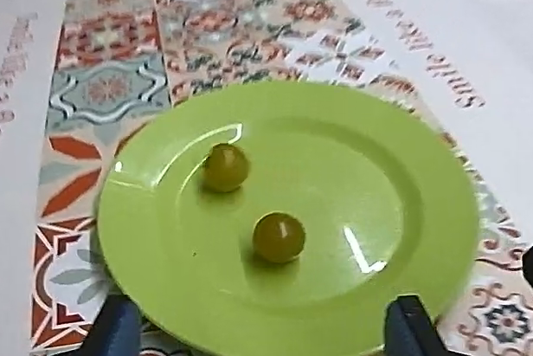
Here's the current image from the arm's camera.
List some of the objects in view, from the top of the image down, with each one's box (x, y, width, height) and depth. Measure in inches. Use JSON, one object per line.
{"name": "green round fruit", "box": [202, 143, 47, 50], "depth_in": 12.3}
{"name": "green round fruit", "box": [253, 212, 52, 52], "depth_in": 10.6}

